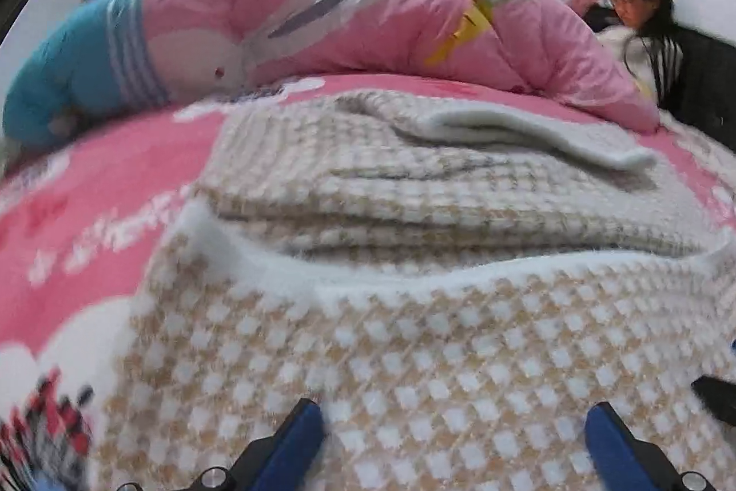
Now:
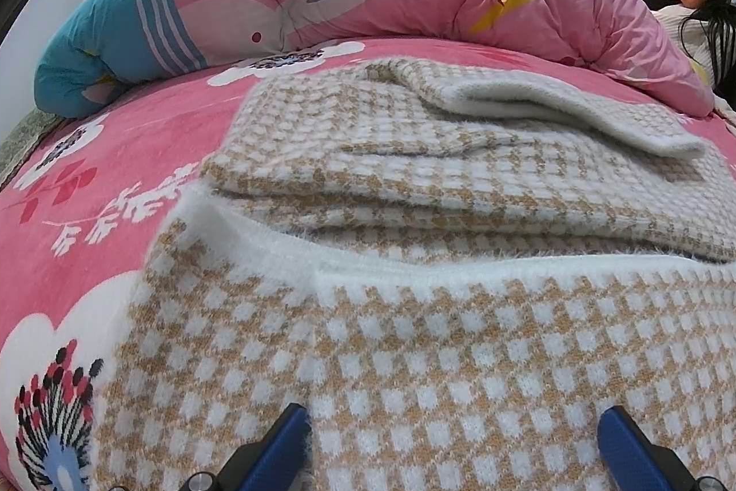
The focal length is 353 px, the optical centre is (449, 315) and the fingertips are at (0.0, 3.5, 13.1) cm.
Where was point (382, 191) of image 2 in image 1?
[375, 210]
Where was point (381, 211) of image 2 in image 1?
[374, 229]
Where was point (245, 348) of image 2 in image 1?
[253, 360]
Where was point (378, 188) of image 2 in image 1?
[372, 207]
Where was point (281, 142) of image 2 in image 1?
[268, 167]
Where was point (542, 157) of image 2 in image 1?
[515, 175]
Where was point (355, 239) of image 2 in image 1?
[349, 258]
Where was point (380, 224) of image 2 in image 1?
[373, 242]
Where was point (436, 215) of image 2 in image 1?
[426, 232]
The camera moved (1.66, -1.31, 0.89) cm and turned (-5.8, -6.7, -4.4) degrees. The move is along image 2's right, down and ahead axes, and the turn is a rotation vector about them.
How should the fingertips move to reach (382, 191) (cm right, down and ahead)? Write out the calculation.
Match in image 1: (375, 210)
Lens distortion: small
With the camera's turn undone = (375, 210) rotated by (5.8, 6.7, 4.4) degrees = (425, 168)
Disparity in x = 425 - 382 = 43 px
Pixels from centre = 425 - 449 = -24 px
Depth = (focal length * move right - pixels from centre * move ahead) / disparity = (353 * 1.66 - (-24) * 0.89) / 43 = (585.98 - (-21.36)) / 43 = 607.34 / 43 = 14.1 cm
Right of the camera ≈ -2.9 cm
Down from the camera ≈ -5.2 cm
Offset = (right, down, depth) - fingertips = (-2.9, -5.2, 14.1) - (0.0, 3.5, 13.1) = (-2.9, -8.7, 1.0) cm
Is that point where the fingertips would close? no
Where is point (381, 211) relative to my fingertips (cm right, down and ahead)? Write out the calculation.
Match in image 1: (374, 229)
Lens distortion: small
With the camera's turn undone = (374, 229) rotated by (5.8, 6.7, 4.4) degrees = (423, 188)
Disparity in x = 423 - 381 = 42 px
Pixels from centre = 423 - 449 = -26 px
Depth = (focal length * move right - pixels from centre * move ahead) / disparity = (353 * 1.66 - (-26) * 0.89) / 42 = (585.98 - (-23.14)) / 42 = 609.12 / 42 = 14.5 cm
Right of the camera ≈ -2.9 cm
Down from the camera ≈ -4.5 cm
Offset = (right, down, depth) - fingertips = (-2.9, -4.5, 14.5) - (0.0, 3.5, 13.1) = (-2.9, -8.0, 1.4) cm
Is that point where the fingertips would close? no
